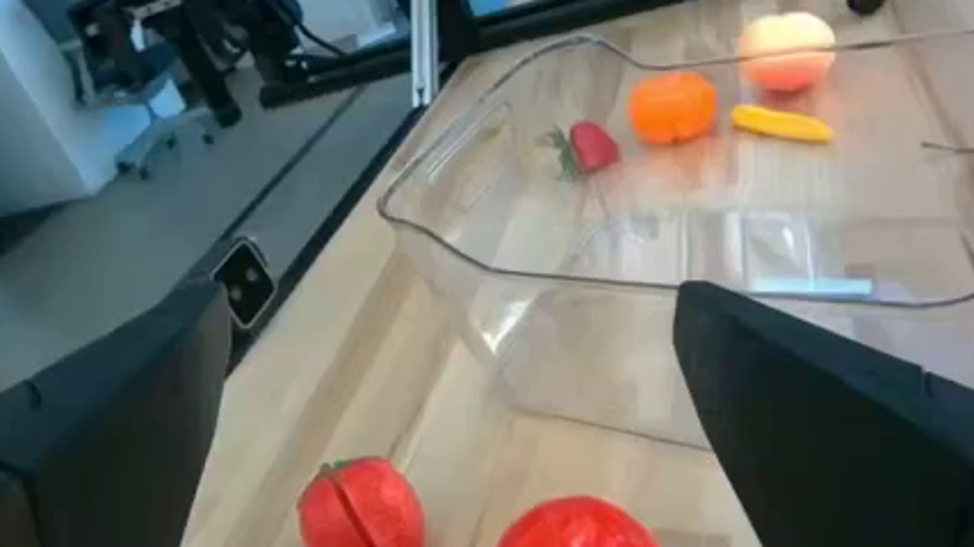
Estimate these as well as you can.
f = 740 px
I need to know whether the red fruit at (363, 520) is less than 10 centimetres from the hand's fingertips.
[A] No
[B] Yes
[A]
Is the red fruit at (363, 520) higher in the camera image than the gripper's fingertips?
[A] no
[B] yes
[A]
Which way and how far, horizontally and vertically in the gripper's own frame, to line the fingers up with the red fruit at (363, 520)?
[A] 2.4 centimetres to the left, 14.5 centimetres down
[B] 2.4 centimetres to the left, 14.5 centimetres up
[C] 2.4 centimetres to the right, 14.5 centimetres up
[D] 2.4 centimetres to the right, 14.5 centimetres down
[A]
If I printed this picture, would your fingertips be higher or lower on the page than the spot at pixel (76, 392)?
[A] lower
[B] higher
[B]
